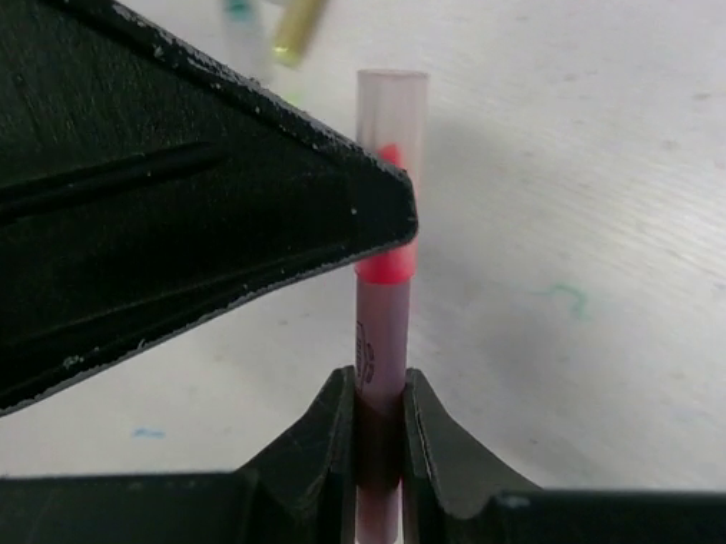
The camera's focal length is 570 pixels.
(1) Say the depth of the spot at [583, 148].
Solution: ~20.2 cm
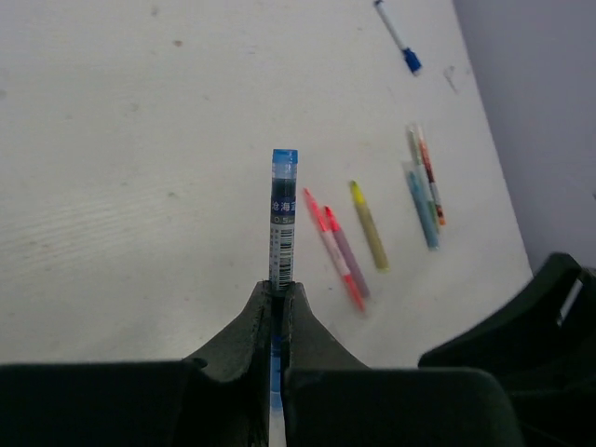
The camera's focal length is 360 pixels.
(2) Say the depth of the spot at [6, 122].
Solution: ~21.2 cm
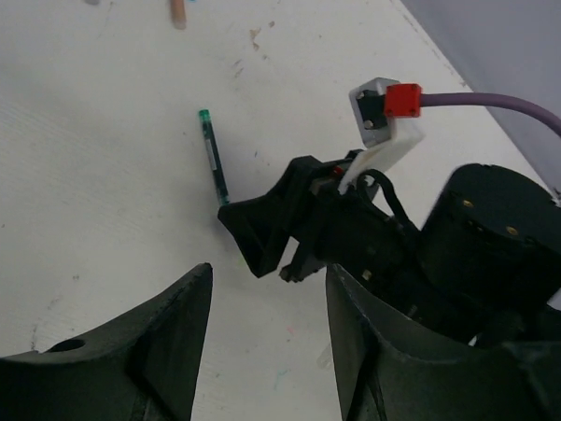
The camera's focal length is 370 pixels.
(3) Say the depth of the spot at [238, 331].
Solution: ~36.5 cm
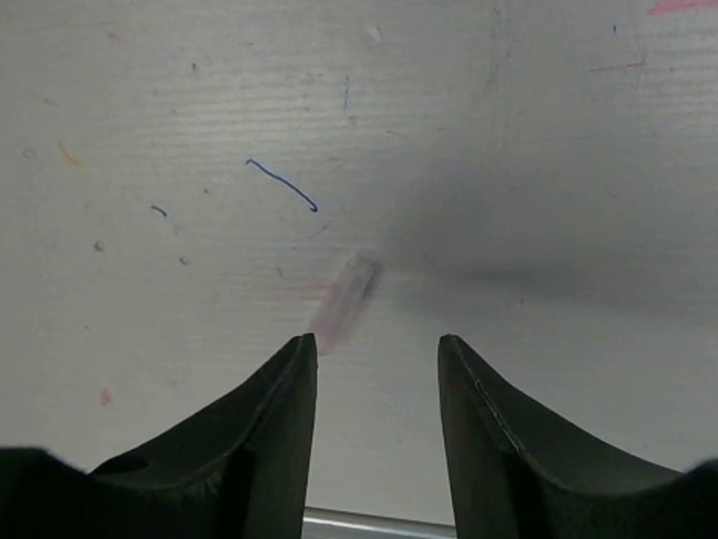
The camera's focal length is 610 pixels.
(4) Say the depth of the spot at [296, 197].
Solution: ~17.0 cm
